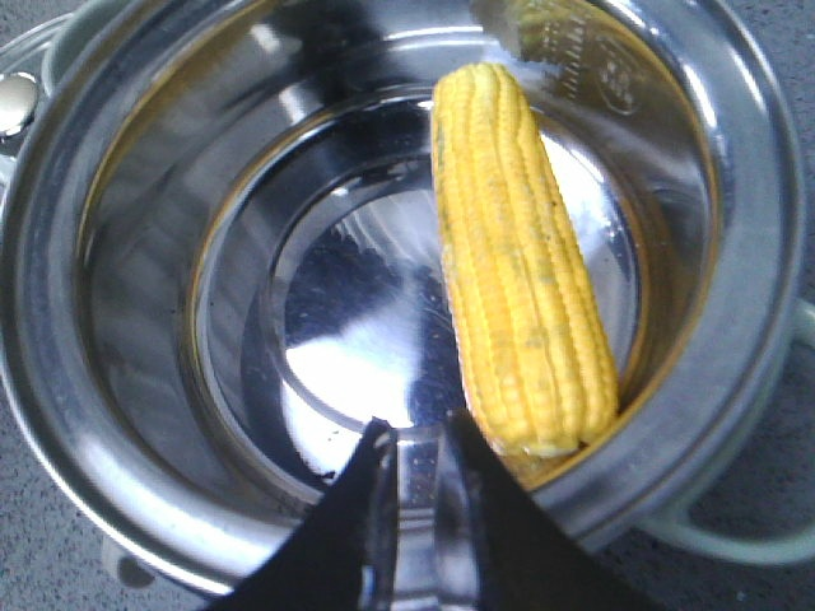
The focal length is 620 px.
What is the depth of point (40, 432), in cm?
17.3
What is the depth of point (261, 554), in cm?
15.3
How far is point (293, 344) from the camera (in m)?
0.276
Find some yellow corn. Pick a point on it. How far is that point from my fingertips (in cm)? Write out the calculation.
Where the fingertips would meet: pixel (416, 461), depth ≈ 11.7 cm
Yellow corn: pixel (539, 374), depth ≈ 17.3 cm
Forward = object depth − fingertip depth = 17.3 − 11.7 = 5.6 cm
Right of the fingertips ≈ 3.5 cm
Down from the fingertips ≈ -0.9 cm
Total distance = √(forward² + right² + down²) = √(5.6² + 3.5² + (-0.9)²) = 6.7 cm
